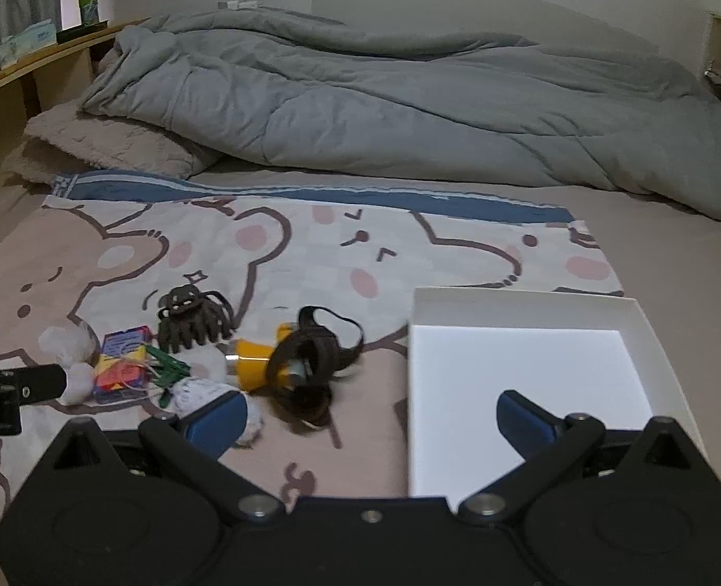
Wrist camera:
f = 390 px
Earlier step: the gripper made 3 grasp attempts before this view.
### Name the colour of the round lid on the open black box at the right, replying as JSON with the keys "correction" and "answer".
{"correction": "The open box at the right is white, not black, and no lid is visible on it.", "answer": null}

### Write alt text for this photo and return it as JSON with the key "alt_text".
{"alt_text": "A robot gripper over a bed with a cartoon-print blanket, a cluster of small items on the left and an empty open box on the right."}

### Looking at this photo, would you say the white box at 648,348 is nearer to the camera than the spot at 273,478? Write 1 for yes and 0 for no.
0

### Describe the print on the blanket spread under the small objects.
Cartoon bears with pink cheeks

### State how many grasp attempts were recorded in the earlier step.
3 grasp attempts

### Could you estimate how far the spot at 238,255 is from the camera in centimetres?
The depth of the spot at 238,255 is 47.8 centimeters.

